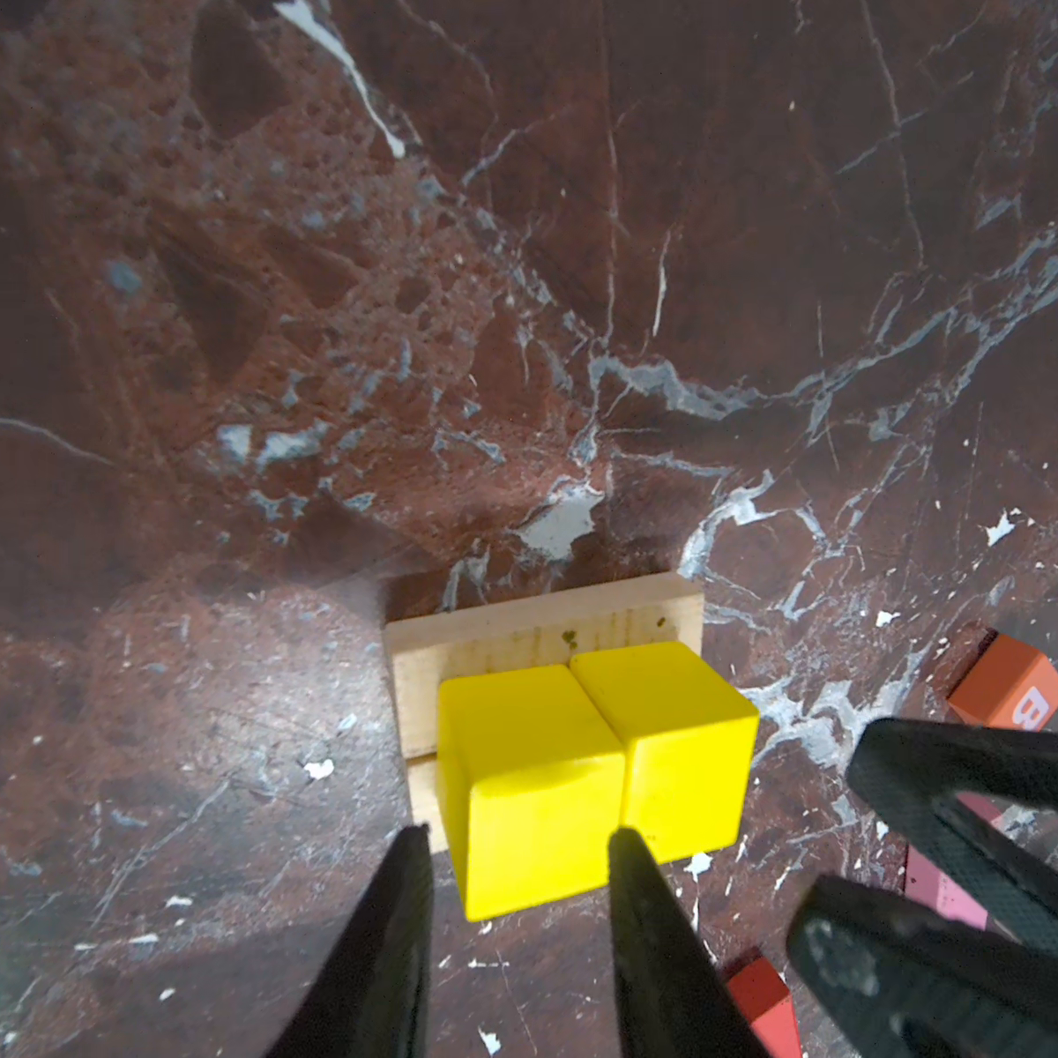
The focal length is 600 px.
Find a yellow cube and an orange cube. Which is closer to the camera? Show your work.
Yellow cube: at (528, 747), depth ≈ 11.0 cm
Orange cube: at (1010, 692), depth ≈ 20.0 cm
Compare the depths: 11.0 < 20.0
Answer: yellow cube
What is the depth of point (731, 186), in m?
0.132
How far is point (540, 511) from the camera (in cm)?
14.0
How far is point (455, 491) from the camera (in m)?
0.132
